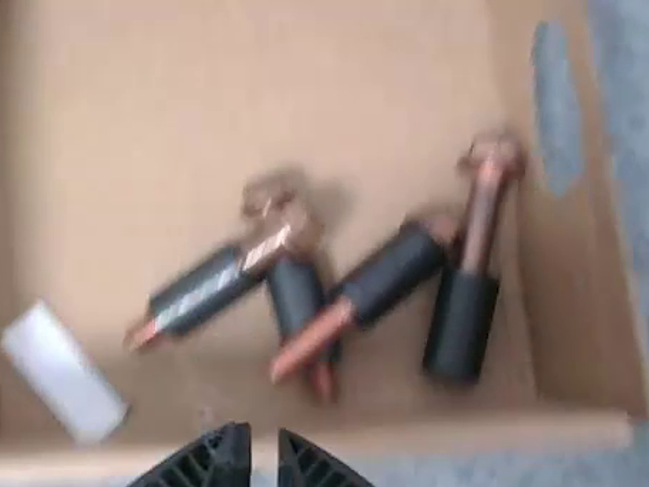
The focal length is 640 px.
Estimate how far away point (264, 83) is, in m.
0.226
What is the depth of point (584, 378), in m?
0.175
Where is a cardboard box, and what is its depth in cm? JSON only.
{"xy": [577, 211], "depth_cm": 17.2}
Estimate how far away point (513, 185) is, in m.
0.211
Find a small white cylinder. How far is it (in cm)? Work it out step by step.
Position in the image: (66, 370)
Edges: (16, 317), (110, 434)
Apparent size = √((110 - 16)² + (434 - 317)²) = 150 px
Real size ≈ 5.2 cm
Distance from the camera = focal length · real size / apparent size = 640 · 5.2 / 150 = 22.2 cm
